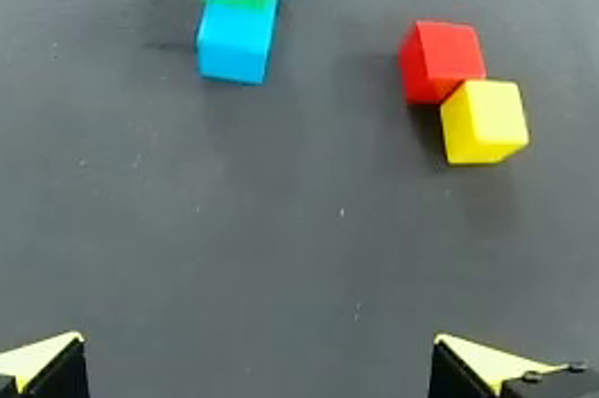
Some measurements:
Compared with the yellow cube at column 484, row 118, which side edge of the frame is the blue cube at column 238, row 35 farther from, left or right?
Right
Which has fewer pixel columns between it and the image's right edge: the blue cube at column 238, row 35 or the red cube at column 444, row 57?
The red cube
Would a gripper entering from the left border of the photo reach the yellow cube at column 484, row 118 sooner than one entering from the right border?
No
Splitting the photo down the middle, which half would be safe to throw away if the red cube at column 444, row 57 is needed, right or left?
Left
